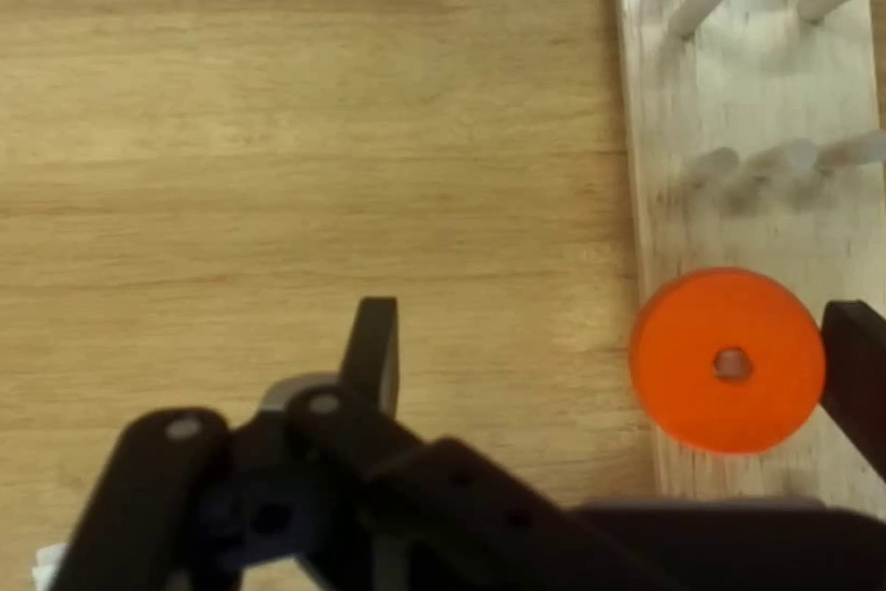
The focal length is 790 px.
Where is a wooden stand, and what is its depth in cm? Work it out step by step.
Pixel: (759, 85)
Edge pixels: (624, 91), (874, 71)
Span in pixels = √((874 − 624)² + (91 − 71)²) = 251 px
True span ≈ 5.9 cm
Distance = focal length × true span / span in pixels = 790 × 5.9 / 251 = 18.6 cm
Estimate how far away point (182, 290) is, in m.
0.203
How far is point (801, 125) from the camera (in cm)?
18.9
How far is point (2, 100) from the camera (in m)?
0.198
